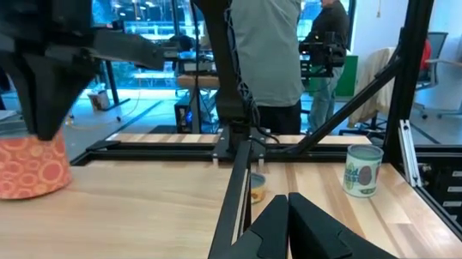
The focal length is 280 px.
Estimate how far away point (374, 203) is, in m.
0.512
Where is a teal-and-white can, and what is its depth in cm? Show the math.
Pixel: (365, 154)
Edges: (356, 196), (366, 145)
Span in the image = sqrt((366 - 356)**2 + (196 - 145)**2) = 52 px
True span ~ 10.0 cm
Depth = focal length * true span / span in the image = 280 * 10.0 / 52 = 53.8 cm
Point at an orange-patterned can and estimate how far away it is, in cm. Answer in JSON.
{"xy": [26, 162], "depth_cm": 24.5}
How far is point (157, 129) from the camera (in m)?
3.032
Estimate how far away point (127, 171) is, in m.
0.309
